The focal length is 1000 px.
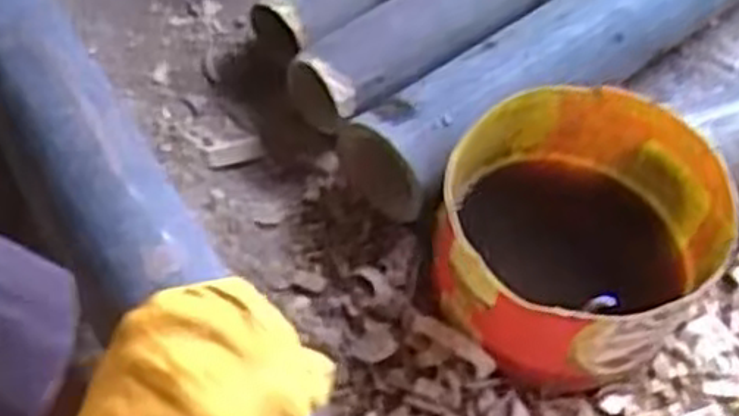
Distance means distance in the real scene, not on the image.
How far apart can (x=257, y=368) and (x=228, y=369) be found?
0.013 m

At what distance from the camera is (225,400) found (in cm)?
41.6

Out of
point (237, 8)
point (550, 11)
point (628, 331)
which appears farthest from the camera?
point (237, 8)

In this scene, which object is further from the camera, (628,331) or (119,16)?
(119,16)

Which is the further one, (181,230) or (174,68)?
(174,68)

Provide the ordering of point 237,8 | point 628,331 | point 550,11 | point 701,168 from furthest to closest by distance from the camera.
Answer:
point 237,8
point 550,11
point 701,168
point 628,331

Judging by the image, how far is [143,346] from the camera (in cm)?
43.5

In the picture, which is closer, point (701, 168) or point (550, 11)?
point (701, 168)

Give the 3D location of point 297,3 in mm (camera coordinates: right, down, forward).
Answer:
(-46, -130, 639)

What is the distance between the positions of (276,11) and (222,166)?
0.105 metres

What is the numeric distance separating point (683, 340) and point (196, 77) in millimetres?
350

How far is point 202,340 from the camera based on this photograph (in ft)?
1.426

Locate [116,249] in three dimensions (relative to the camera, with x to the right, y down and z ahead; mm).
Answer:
(-125, 20, 490)

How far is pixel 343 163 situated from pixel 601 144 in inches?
6.30

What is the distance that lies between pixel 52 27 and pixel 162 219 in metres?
0.166

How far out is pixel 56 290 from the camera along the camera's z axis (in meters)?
0.330

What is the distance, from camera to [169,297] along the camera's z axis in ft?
1.491

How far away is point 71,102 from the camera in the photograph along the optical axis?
550 mm

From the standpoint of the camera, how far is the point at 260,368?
42.8 centimetres

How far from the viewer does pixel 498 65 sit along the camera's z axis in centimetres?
60.4

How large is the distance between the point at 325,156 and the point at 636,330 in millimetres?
231

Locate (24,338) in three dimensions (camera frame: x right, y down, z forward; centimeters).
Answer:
(-10.9, 4.1, 31.3)

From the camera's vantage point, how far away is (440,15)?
638mm
